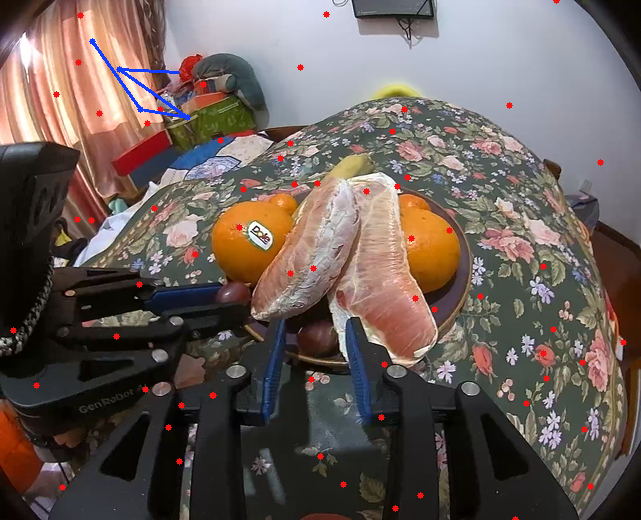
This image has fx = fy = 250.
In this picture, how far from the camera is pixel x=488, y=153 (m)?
0.308
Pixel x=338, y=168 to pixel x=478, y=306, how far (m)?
0.170
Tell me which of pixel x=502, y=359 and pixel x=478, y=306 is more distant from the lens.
pixel x=478, y=306
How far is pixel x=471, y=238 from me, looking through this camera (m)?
0.192
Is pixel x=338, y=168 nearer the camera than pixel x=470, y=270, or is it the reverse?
pixel x=470, y=270
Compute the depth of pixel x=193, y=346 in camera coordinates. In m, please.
0.161
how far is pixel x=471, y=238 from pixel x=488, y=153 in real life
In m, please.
0.252
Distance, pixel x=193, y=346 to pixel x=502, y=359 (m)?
0.215
